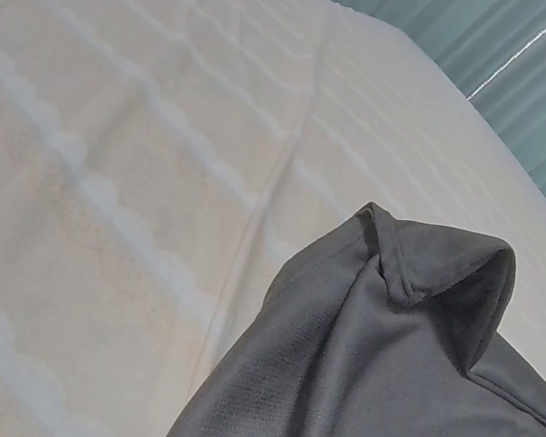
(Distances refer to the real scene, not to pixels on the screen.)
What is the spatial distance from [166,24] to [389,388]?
1.118ft

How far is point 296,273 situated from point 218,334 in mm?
59

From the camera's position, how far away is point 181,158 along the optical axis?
0.22m

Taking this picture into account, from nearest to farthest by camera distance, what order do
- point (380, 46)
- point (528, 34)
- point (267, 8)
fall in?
point (267, 8), point (380, 46), point (528, 34)

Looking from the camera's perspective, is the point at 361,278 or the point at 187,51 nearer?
the point at 361,278

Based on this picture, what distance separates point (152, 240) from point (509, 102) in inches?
62.49

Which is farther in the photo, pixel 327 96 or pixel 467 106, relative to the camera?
pixel 467 106

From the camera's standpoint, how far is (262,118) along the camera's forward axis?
0.29 metres

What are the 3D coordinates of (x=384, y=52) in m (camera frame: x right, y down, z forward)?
(0.223, -0.365, 0.759)

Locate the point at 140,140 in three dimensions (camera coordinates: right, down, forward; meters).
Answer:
(-0.075, -0.046, 0.212)

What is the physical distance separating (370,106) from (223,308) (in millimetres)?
368

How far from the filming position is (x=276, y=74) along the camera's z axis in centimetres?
36.1

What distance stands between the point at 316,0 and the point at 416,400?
793 millimetres

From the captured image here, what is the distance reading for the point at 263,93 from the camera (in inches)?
12.61

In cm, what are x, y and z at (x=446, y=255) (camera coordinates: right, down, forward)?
(10.7, 2.0, 21.0)

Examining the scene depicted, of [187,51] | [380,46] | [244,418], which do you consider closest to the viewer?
[244,418]

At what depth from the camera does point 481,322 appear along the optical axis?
206 mm

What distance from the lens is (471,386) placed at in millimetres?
218

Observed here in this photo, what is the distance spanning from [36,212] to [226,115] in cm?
15.1

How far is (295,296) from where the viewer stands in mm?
180

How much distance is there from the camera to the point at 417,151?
445 millimetres

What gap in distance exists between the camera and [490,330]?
203mm

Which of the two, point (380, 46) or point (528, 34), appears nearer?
point (380, 46)
